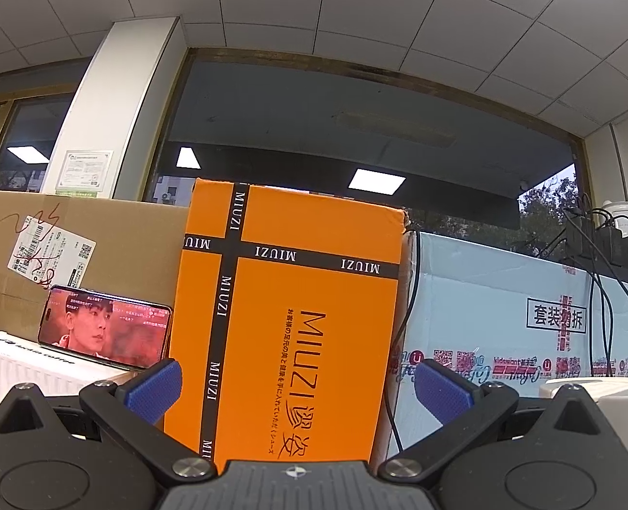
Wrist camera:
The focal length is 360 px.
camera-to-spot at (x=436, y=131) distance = 10 feet
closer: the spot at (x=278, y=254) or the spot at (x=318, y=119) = the spot at (x=278, y=254)
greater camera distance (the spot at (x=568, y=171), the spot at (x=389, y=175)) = the spot at (x=389, y=175)
